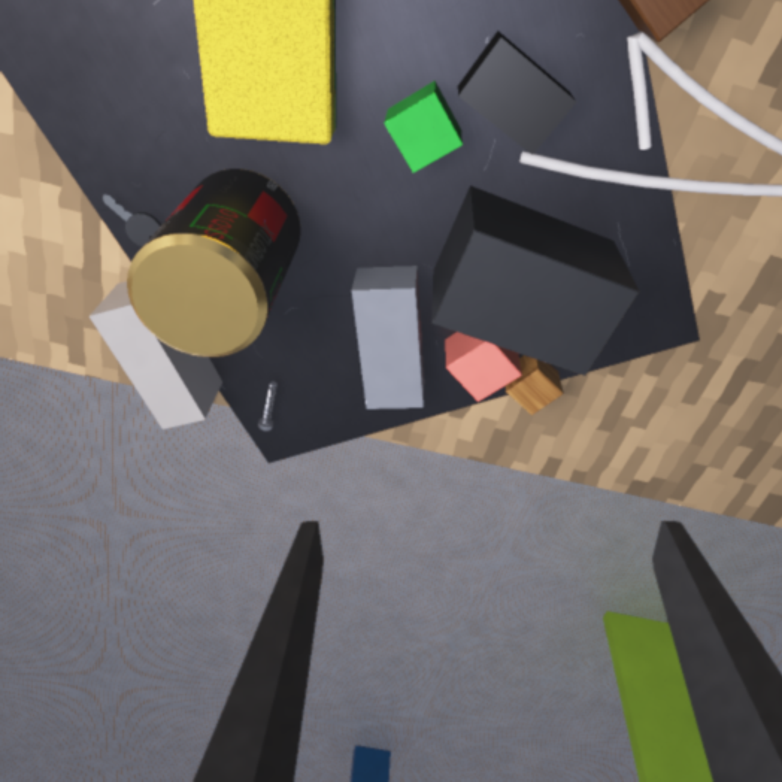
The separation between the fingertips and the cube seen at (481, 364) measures 33.0 centimetres.
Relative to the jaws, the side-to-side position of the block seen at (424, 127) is 1.5 centimetres to the left.
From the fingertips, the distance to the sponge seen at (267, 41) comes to 31.9 centimetres.
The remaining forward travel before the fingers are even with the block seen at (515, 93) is 30.0 centimetres.
